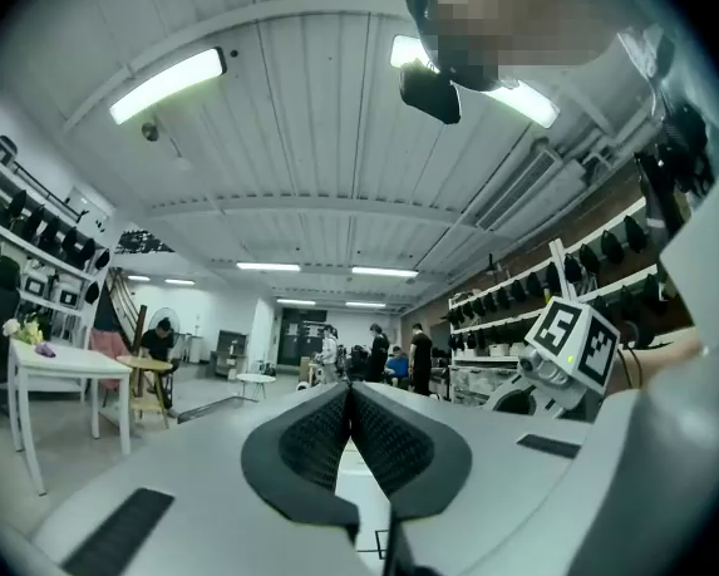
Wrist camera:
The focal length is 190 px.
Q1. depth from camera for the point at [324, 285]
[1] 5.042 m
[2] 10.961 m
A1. 1

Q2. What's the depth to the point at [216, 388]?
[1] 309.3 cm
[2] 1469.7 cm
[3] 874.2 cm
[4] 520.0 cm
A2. 1

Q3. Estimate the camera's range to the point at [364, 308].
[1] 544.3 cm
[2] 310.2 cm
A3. 1

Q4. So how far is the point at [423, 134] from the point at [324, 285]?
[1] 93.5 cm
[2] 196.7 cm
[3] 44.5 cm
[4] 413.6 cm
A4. 4

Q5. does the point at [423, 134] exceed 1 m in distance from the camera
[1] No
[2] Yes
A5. 2

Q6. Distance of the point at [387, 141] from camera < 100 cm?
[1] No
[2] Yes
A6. 1

